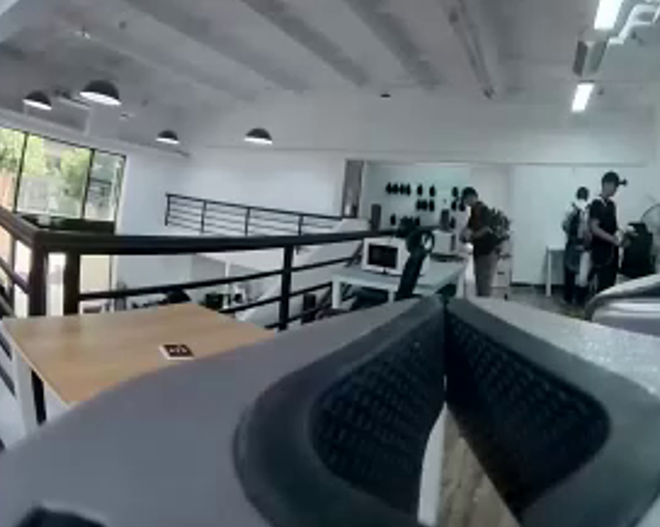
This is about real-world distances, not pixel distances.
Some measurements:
How far is the point at (488, 151) from the point at (585, 1)?
10.6 ft
How far is the point at (433, 18) from the point at (552, 8)?
5.0 ft
How far is the point at (241, 154) from the point at (435, 268)?
19.2 ft
